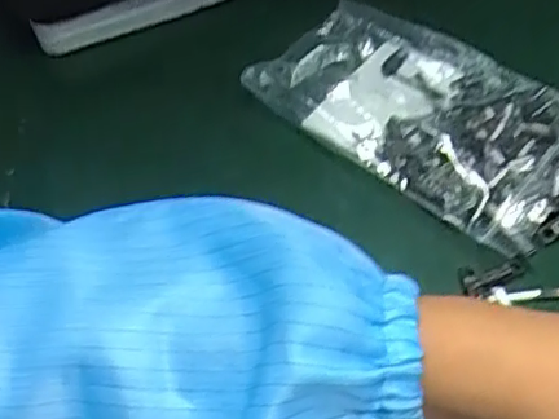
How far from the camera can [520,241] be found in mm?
286

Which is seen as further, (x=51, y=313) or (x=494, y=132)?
(x=494, y=132)

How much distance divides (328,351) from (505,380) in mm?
45

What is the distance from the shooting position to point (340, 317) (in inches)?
7.69

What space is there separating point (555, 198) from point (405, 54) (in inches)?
4.28

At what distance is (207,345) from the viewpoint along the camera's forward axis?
21.2 centimetres

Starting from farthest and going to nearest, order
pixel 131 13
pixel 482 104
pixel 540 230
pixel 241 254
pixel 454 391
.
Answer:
pixel 131 13
pixel 482 104
pixel 540 230
pixel 241 254
pixel 454 391

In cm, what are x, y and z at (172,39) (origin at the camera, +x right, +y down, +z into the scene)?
(-6.0, -9.5, 41.7)

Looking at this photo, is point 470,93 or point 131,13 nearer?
point 470,93

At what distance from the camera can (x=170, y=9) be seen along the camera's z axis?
39.3 cm

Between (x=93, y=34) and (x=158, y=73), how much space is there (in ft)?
0.152

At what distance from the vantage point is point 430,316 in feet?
0.678

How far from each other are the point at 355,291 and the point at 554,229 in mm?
133

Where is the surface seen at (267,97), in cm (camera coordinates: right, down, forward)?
(-0.6, -5.3, 35.4)

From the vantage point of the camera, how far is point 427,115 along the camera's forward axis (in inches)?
13.34

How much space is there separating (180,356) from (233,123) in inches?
7.48

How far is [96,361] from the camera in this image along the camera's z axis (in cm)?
21.0

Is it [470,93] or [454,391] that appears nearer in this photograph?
[454,391]

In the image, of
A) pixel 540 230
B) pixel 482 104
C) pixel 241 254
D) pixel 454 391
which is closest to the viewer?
pixel 454 391

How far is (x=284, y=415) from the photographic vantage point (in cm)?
19.2

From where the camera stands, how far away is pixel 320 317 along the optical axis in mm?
195

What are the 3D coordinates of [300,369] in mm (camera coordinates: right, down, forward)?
(5, 41, 191)

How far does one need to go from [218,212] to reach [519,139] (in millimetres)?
158
